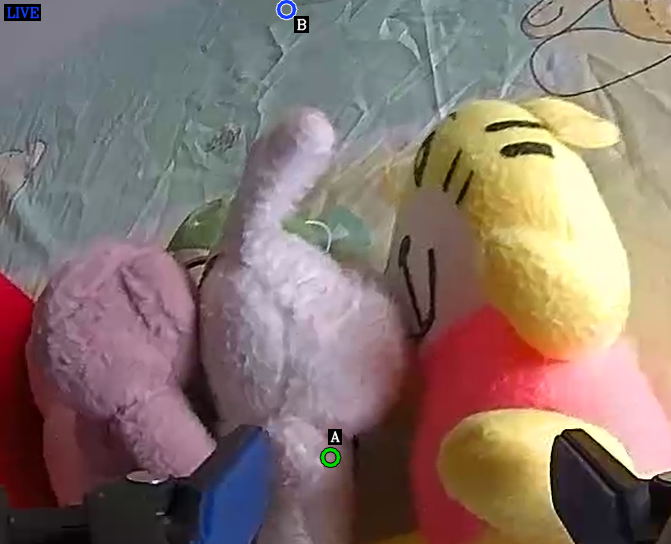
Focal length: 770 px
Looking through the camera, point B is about five hundred seventy-nine millimetres away.
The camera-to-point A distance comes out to two hundred twenty millimetres.
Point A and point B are four hundred forty-two millimetres apart.
